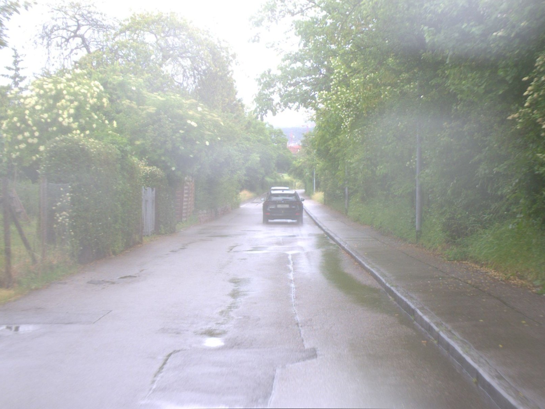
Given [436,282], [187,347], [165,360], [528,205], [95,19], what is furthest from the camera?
[95,19]

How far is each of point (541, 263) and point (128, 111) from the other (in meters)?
28.0

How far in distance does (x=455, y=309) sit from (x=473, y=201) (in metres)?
8.38

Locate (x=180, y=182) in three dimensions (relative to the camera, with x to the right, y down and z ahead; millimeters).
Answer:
(-2989, -724, 37899)

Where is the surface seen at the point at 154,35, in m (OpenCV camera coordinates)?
(-5.20, -7.41, 51.60)

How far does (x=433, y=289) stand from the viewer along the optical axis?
48.8 feet

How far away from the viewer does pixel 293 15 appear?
33706 mm

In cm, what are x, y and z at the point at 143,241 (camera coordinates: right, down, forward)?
(-322, 92, 2922)

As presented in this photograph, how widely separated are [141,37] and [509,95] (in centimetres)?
3878

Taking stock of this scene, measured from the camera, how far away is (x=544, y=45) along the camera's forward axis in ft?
42.2

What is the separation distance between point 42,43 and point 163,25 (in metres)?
6.10

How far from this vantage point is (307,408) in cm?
790

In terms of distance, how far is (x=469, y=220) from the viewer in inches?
845

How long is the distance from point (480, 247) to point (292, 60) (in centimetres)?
1666

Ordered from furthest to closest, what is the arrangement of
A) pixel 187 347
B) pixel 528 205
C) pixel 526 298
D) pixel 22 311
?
pixel 528 205, pixel 22 311, pixel 526 298, pixel 187 347

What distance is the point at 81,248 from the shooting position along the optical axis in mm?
20160

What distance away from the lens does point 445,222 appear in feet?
87.2

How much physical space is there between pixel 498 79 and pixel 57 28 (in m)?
43.1

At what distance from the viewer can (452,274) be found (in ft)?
56.5

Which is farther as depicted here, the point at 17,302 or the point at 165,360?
the point at 17,302

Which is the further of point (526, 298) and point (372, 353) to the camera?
point (526, 298)

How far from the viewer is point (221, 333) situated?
39.3 feet

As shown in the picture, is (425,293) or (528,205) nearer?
(425,293)
